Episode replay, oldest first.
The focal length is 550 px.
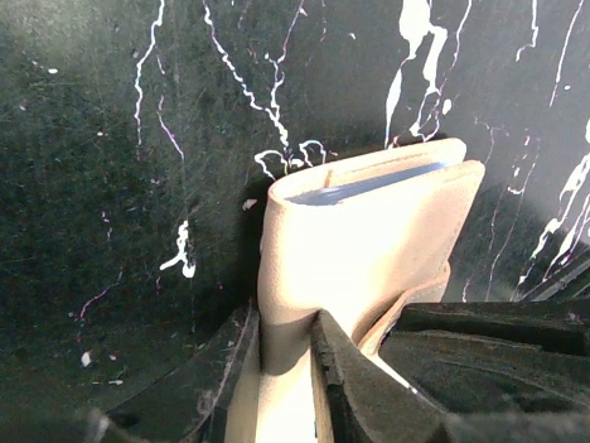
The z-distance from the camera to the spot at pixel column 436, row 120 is 164 millimeters.
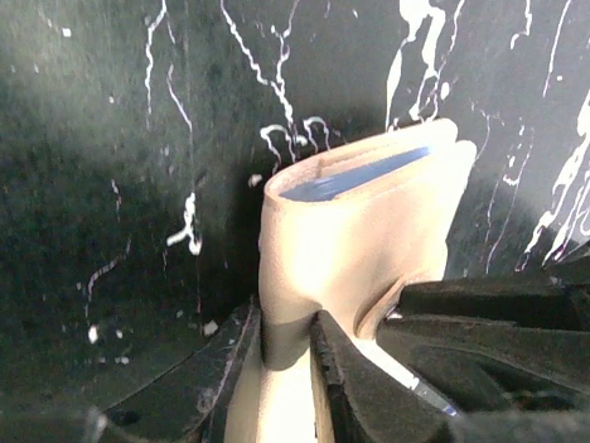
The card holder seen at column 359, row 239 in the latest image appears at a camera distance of 138 millimeters.
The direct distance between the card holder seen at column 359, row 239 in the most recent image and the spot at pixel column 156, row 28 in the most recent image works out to 69 millimeters.
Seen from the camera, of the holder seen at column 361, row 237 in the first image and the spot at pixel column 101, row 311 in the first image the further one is the holder seen at column 361, row 237 in the first image.
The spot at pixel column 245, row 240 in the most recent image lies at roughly 138 millimeters from the camera.
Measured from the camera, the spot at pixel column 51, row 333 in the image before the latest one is 109 millimeters away.
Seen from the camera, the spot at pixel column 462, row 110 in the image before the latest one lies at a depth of 170 millimeters.
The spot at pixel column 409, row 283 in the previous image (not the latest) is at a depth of 168 millimeters.
